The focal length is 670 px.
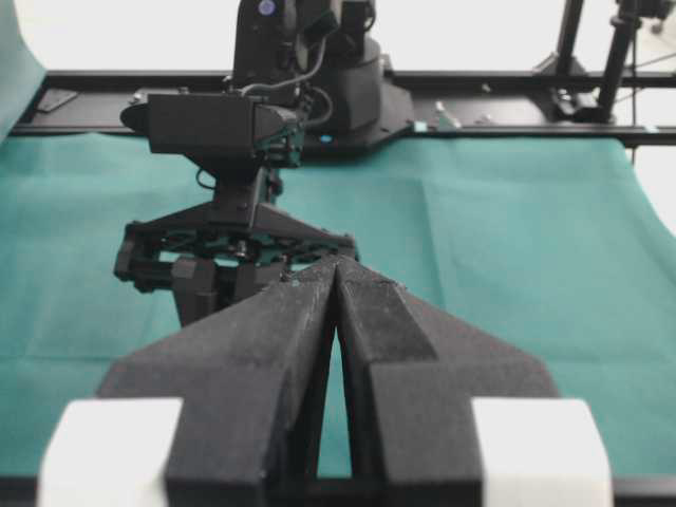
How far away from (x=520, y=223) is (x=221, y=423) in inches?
22.22

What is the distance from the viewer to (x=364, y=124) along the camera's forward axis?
0.682 meters

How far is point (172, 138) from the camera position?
0.306 metres

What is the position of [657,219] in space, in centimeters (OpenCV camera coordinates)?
(29.7, -2.7, 60.0)

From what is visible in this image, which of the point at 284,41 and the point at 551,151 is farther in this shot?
the point at 551,151

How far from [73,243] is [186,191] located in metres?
0.114

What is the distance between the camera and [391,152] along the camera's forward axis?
67.4 cm

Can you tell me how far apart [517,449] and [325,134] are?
2.078ft

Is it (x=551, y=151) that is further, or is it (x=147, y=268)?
(x=551, y=151)

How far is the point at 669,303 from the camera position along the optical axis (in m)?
0.518

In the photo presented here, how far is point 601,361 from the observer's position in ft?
1.545

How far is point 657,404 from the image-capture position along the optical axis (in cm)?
44.5

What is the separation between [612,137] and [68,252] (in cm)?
54.6

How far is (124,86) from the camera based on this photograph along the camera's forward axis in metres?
0.781

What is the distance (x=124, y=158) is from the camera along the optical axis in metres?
0.663

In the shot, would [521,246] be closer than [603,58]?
Yes

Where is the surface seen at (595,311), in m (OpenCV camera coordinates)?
(0.204, 0.047, 0.508)

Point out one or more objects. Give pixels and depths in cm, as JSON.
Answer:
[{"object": "black frame rail", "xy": [474, 126], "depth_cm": 71.9}]
